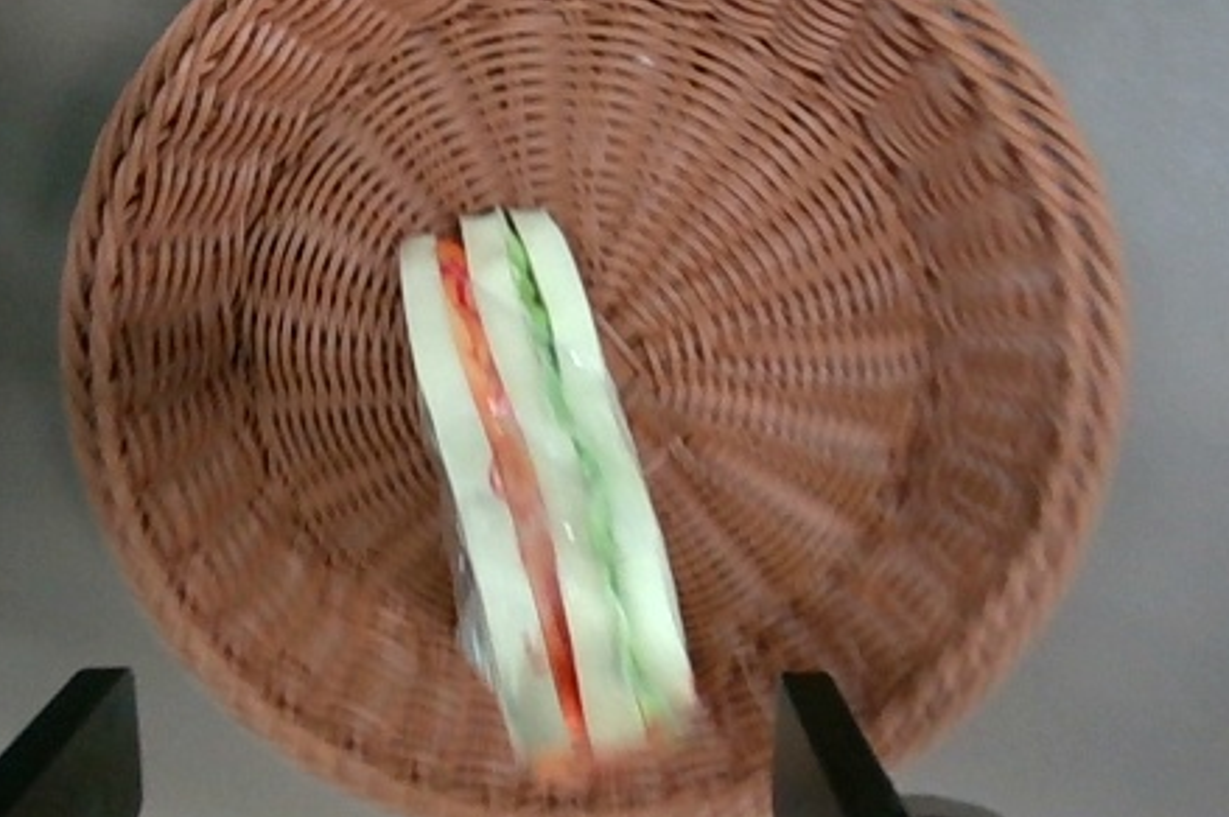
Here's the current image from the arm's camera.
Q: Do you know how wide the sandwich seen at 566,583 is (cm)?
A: 4.8
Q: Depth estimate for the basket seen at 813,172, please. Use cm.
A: 32.4
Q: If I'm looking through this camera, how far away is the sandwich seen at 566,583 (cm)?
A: 26.4
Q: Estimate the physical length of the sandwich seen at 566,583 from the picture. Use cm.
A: 15.1
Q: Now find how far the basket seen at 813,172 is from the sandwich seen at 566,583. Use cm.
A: 14.6
